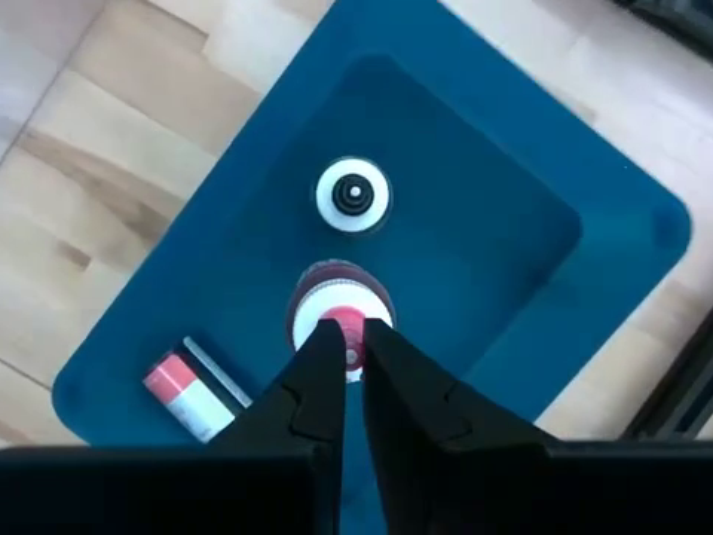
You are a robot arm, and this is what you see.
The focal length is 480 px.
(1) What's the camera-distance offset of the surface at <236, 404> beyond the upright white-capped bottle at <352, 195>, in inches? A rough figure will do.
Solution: Approximately 3 inches.
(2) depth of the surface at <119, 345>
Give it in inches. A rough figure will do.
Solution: Approximately 10 inches.
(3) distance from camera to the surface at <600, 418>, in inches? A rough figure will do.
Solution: Approximately 12 inches.
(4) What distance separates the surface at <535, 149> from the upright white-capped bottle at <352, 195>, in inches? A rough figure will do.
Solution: Approximately 5 inches.
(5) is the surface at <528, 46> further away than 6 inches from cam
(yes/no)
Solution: Yes.
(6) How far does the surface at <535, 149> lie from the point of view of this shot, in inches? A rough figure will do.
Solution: Approximately 10 inches.
